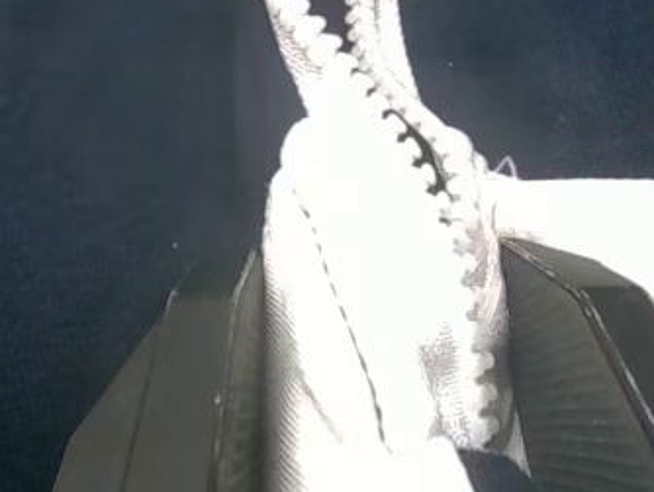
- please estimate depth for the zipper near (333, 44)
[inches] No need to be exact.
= 4
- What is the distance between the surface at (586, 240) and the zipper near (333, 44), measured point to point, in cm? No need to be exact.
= 4
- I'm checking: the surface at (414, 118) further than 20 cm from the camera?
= no
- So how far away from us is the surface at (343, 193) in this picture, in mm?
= 87
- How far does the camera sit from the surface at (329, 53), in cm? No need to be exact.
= 10
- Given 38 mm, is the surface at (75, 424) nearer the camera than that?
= no
